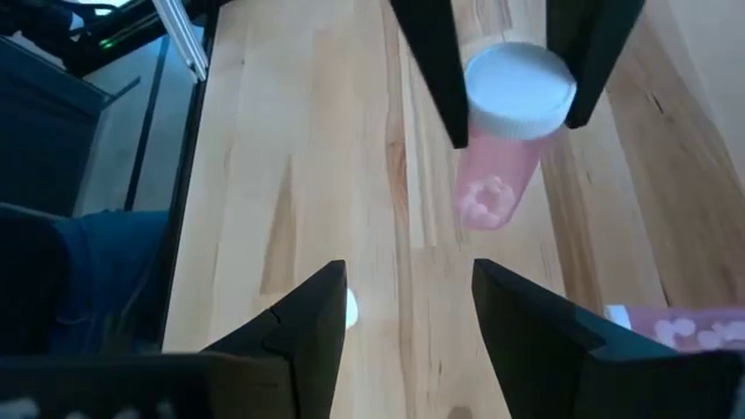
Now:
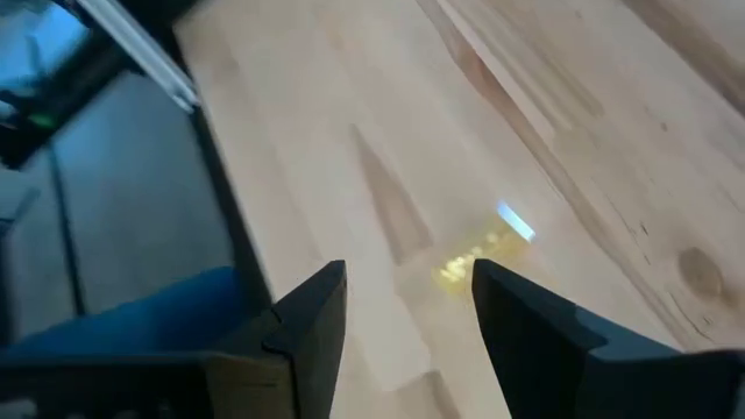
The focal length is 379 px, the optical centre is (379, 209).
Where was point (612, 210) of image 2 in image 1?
[426, 337]
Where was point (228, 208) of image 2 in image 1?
[181, 180]
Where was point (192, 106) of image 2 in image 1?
[198, 79]
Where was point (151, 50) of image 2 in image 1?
[183, 24]
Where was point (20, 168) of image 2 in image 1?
[79, 74]
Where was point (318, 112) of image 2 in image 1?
[274, 132]
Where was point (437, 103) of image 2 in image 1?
[354, 170]
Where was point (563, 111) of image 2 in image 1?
[438, 228]
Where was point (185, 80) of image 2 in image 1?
[202, 58]
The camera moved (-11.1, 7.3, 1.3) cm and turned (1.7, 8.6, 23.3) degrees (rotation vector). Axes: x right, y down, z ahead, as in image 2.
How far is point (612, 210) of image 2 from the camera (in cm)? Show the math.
In image 1: (426, 337)
Lens distortion: small
Without the rotation = (426, 337) rotated by (-1.7, -8.6, -23.3) degrees = (419, 329)
Parallax in x = 419 - 612 = -193 px
Pixels from centre = 419 - 379 = 40 px
Depth = (focal length * move right - pixels from centre * move ahead) / parallax = (379 * (-11.1) - 40 * 1.3) / (-193) = (-4206.9 - 52) / (-193) = -4258.9 / (-193) = 22.1 cm
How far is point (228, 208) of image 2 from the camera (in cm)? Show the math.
In image 1: (181, 180)
Lens distortion: small
Without the rotation = (181, 180) rotated by (-1.7, -8.6, -23.3) degrees = (111, 290)
Parallax in x = 111 - 228 = -117 px
Pixels from centre = 111 - 379 = -268 px
Depth = (focal length * move right - pixels from centre * move ahead) / parallax = (379 * (-11.1) - (-268) * 1.3) / (-117) = (-4206.9 - (-348.4)) / (-117) = -3858.5 / (-117) = 33.0 cm
